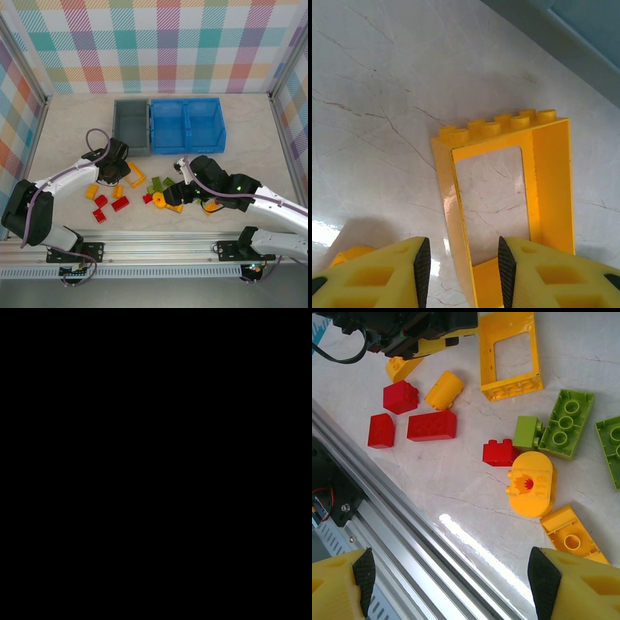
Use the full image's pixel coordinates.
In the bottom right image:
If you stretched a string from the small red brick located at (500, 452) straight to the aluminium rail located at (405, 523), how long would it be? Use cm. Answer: approx 16.8 centimetres
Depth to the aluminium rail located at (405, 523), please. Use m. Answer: The aluminium rail located at (405, 523) sits about 0.338 metres away.
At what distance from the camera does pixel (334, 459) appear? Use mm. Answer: About 424 millimetres from the camera.
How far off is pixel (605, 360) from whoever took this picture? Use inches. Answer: I'd say 10.4 inches.
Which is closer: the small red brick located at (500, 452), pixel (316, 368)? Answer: It looks like the small red brick located at (500, 452) is nearer.
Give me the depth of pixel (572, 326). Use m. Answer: Roughly 0.287 metres.
